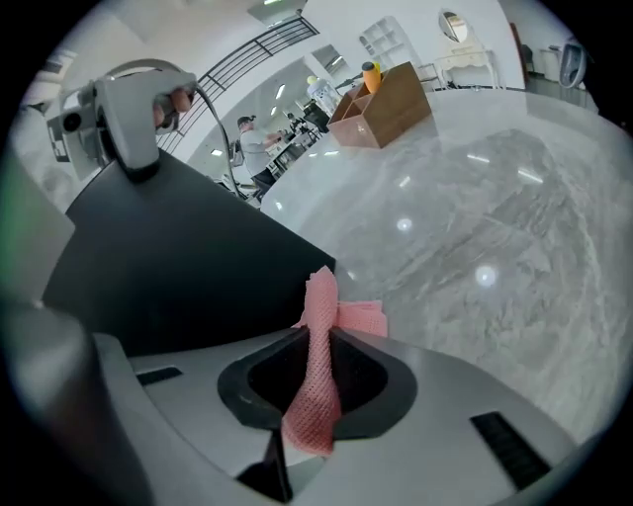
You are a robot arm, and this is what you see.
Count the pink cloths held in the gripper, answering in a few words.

Just one.

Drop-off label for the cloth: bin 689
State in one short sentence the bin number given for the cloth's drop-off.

The cloth's drop-off is bin 689.

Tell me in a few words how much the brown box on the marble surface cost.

Can't tell from the photo.

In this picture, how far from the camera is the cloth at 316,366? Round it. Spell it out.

Four inches

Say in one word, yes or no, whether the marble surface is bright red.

No

